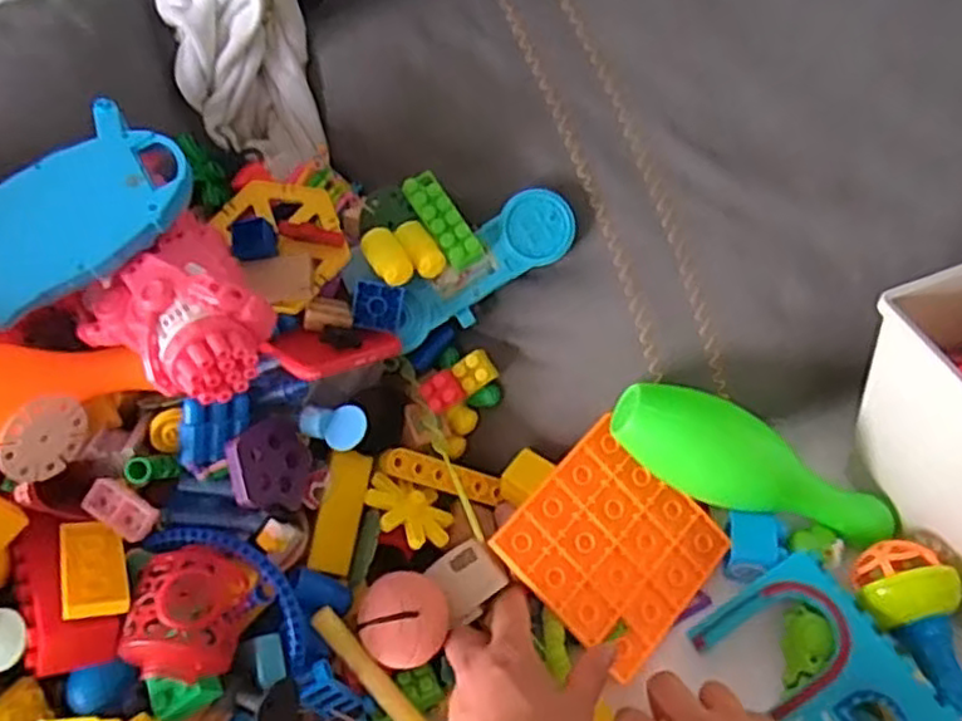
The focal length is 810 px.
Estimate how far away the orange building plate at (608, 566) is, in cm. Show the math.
Opposite edges: (540, 484), (678, 619)
Actual size: about 12.9 cm
Size in pixels = sqrt((678 - 540)^2 + (619 - 484)^2) = 193 px
Distance from the camera = focal length * actual size / size in pixels = 810 * 12.9 / 193 = 54.1 cm
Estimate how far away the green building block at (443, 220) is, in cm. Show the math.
Opposite edges: (412, 176), (471, 265)
Actual size: about 7.2 cm
Size in pixels = sqrt((471 - 412)^2 + (265 - 176)^2) = 107 px
Distance from the camera = focal length * actual size / size in pixels = 810 * 7.2 / 107 = 54.5 cm
